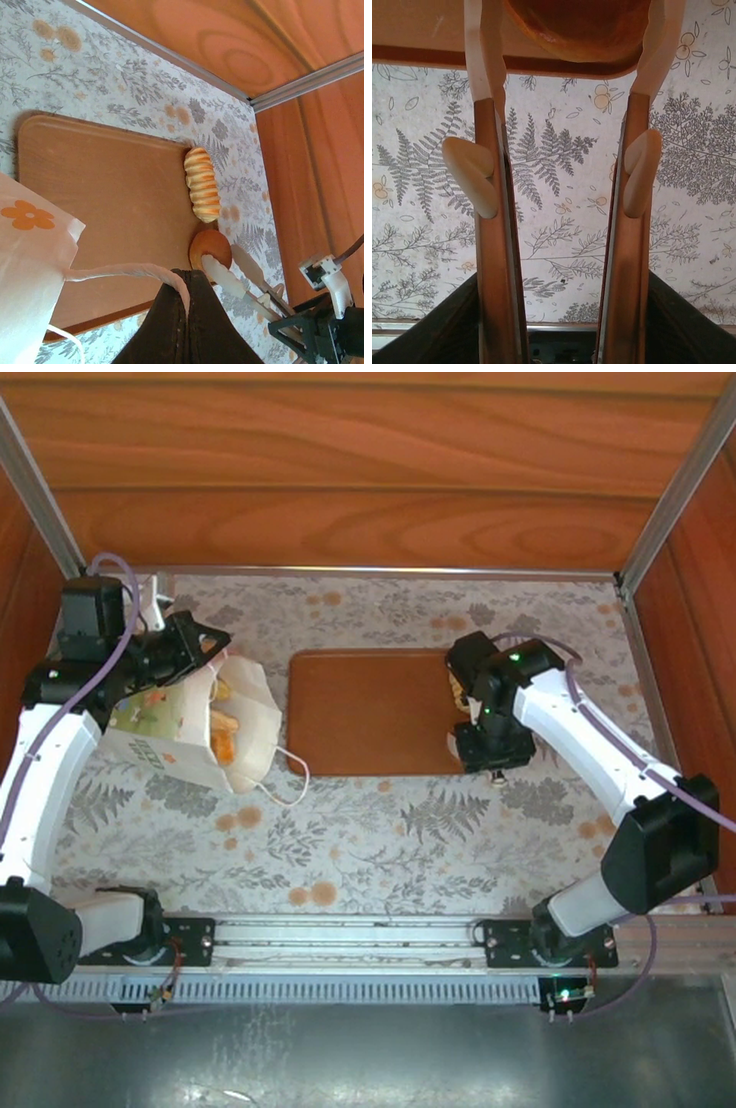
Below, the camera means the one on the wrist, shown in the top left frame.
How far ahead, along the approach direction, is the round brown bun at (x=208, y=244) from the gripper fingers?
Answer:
0.349 m.
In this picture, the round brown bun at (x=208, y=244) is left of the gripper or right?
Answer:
Right.
